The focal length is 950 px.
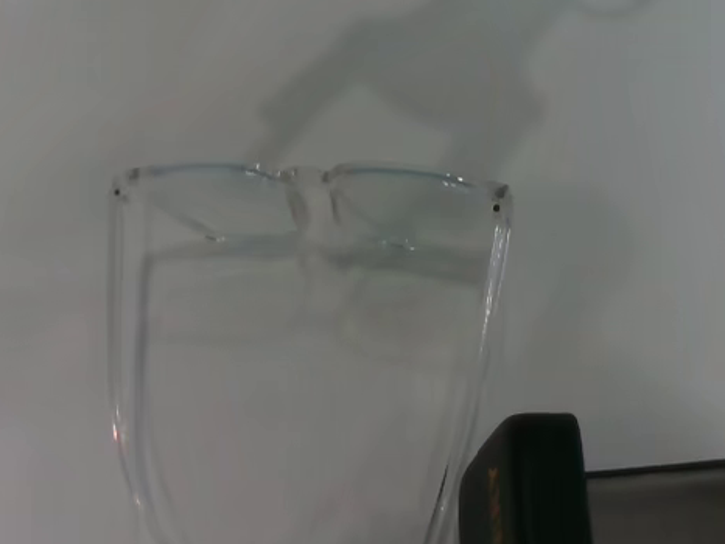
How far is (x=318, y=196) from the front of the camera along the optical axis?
36.2 centimetres

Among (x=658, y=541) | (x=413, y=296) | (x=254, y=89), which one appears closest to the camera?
(x=658, y=541)

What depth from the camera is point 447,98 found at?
1.184 ft

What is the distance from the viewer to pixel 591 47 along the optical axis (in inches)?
13.71

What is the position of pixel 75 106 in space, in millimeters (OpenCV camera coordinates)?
(-130, -75, 430)

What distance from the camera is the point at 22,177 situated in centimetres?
42.2

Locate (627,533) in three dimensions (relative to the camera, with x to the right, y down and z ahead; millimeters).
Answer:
(76, 75, 274)

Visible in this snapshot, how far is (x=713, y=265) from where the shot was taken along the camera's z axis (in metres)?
0.30

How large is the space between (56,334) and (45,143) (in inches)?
3.86

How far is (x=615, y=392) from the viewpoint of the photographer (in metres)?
0.29

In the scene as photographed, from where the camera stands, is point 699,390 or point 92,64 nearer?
point 699,390

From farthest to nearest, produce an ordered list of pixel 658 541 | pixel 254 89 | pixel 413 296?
pixel 254 89 > pixel 413 296 > pixel 658 541

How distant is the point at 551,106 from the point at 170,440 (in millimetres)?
182

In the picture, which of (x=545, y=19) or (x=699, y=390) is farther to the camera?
(x=545, y=19)

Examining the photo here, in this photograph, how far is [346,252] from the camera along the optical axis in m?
0.35

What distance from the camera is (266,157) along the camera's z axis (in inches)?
14.92

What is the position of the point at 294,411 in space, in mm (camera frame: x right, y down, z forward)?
(-23, 48, 326)

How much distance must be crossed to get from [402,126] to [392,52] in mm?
37

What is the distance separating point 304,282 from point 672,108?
143mm

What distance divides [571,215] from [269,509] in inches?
5.56

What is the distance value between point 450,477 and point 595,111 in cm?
13.9

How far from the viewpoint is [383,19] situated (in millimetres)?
389

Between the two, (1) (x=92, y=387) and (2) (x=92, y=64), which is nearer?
(1) (x=92, y=387)
